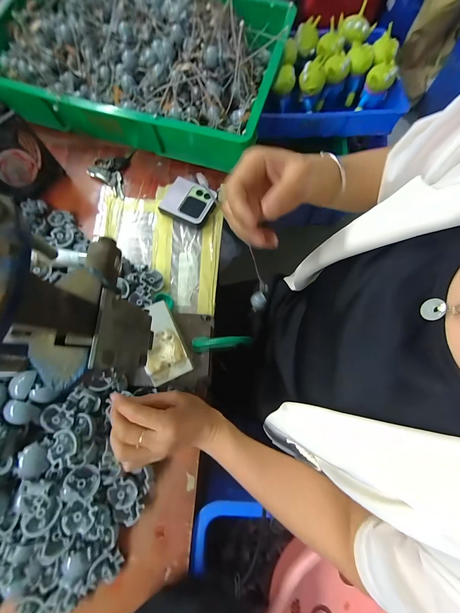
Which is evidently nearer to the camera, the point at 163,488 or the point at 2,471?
the point at 2,471

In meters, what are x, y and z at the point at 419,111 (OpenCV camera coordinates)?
(1.248, -1.285, 1.535)

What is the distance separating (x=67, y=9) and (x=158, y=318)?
2.316 feet

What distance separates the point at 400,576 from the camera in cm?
18.6

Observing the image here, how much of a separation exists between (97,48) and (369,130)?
787 mm

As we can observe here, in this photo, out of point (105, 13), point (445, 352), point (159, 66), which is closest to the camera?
point (445, 352)

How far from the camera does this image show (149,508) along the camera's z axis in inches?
12.80

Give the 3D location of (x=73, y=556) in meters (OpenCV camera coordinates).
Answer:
(-0.189, 0.301, 0.280)

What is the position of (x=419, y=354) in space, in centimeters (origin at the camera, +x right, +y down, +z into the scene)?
(13.6, 3.5, 16.7)

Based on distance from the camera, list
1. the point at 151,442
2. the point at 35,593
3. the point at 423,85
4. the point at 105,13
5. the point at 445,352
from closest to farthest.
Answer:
the point at 445,352, the point at 151,442, the point at 35,593, the point at 105,13, the point at 423,85

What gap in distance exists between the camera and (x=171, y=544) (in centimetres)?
31.5

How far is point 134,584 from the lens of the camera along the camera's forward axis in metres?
0.307

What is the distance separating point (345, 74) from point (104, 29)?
70.8 cm

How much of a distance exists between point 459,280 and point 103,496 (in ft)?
1.492

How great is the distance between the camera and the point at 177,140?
414mm

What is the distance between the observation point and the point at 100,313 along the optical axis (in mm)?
154

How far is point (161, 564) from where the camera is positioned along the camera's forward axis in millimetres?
310

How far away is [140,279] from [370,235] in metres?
0.325

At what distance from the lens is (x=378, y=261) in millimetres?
217

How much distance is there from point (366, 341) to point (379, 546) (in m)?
0.185

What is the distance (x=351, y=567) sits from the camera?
243 mm

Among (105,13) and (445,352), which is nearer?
(445,352)

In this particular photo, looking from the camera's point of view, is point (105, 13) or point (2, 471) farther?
point (105, 13)
